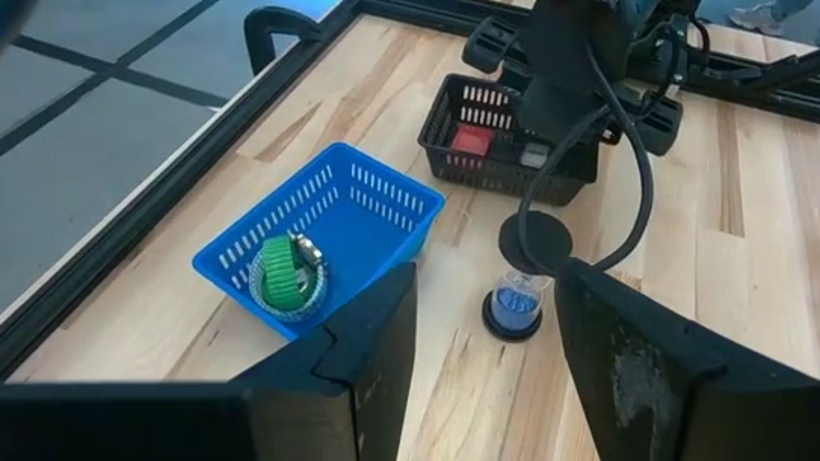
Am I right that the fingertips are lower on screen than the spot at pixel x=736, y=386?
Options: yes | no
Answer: no
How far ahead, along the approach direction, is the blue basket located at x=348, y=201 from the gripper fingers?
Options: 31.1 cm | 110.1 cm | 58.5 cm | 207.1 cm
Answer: 31.1 cm
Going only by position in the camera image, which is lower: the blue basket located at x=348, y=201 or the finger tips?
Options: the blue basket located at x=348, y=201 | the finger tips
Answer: the finger tips
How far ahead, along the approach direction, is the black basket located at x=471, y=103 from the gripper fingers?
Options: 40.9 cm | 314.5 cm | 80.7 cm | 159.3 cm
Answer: 40.9 cm
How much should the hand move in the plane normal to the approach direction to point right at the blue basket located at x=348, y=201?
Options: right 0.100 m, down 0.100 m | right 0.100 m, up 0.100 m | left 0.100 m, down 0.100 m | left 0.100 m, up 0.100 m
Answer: left 0.100 m, down 0.100 m
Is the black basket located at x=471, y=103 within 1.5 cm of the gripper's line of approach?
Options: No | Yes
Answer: No
